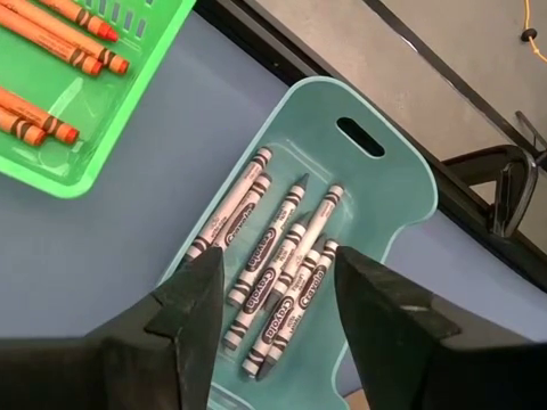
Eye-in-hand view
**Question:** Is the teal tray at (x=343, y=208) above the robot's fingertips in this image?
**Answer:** Yes.

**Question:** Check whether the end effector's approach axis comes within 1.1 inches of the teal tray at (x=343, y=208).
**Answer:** No

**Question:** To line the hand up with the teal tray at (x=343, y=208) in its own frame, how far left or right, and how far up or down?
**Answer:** Aligning the claw with the teal tray at (x=343, y=208) in the end effector's frame takes 2.0 inches right and 1.2 inches down.

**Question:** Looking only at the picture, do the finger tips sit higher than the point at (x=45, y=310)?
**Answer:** Yes.

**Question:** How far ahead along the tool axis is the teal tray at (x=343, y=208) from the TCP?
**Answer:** Counting only the direction the gripper points, the teal tray at (x=343, y=208) is ahead of the jaw tips by 5.0 inches.

